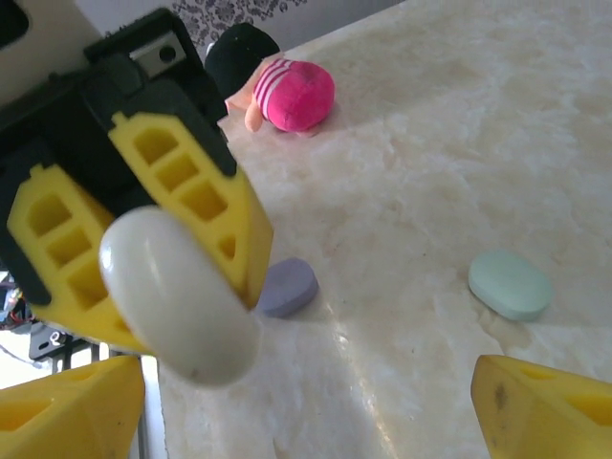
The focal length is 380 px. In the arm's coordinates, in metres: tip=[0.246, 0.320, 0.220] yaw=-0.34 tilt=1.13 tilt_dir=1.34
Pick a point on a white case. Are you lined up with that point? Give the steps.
White case: at (177, 292)
Where the gripper would land if lowered vertically: below the picture
Gap right in the picture ~ -0.023 m
Gap up in the picture ~ 0.011 m
Picture right, in the arm's axes = (cos(yaw), sin(yaw)) = (cos(-0.34), sin(-0.34)) = (0.943, -0.333)
Picture up, in the arm's axes = (-sin(yaw), cos(yaw)) = (0.333, 0.943)
Move = gap right * picture right + gap up * picture up = -0.023 * (0.943, -0.333) + 0.011 * (0.333, 0.943) = (-0.018, 0.018) m
New position = tip + move = (0.246, 0.320) + (-0.018, 0.018) = (0.228, 0.338) m
Length of the move = sqrt((-0.018)**2 + 0.018**2) = 0.025 m
Lined up (within 0.02 m)? 0.025 >= 0.02, so no
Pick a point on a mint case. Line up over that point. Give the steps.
Mint case: at (510, 284)
Where the gripper would land if lowered vertically: below the picture
Gap right in the picture ~ 0.115 m
Gap up in the picture ~ 0.111 m
Picture right, in the arm's axes = (cos(yaw), sin(yaw)) = (cos(-0.34), sin(-0.34)) = (0.943, -0.333)
Picture up, in the arm's axes = (-sin(yaw), cos(yaw)) = (0.333, 0.943)
Move = gap right * picture right + gap up * picture up = 0.115 * (0.943, -0.333) + 0.111 * (0.333, 0.943) = (0.145, 0.066) m
New position = tip + move = (0.246, 0.320) + (0.145, 0.066) = (0.391, 0.386) m
Length of the move = sqrt(0.145**2 + 0.066**2) = 0.159 m
Lined up before the move (within 0.02 m)? 0.159 >= 0.02, so no
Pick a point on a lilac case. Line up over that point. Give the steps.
Lilac case: at (287, 287)
Where the gripper would land if lowered vertically: below the picture
Gap right in the picture ~ -0.057 m
Gap up in the picture ~ 0.131 m
Picture right, in the arm's axes = (cos(yaw), sin(yaw)) = (cos(-0.34), sin(-0.34)) = (0.943, -0.333)
Picture up, in the arm's axes = (-sin(yaw), cos(yaw)) = (0.333, 0.943)
Move = gap right * picture right + gap up * picture up = -0.057 * (0.943, -0.333) + 0.131 * (0.333, 0.943) = (-0.010, 0.143) m
New position = tip + move = (0.246, 0.320) + (-0.010, 0.143) = (0.236, 0.463) m
Length of the move = sqrt((-0.010)**2 + 0.143**2) = 0.143 m
Lined up before the move (within 0.02 m)? 0.143 >= 0.02, so no
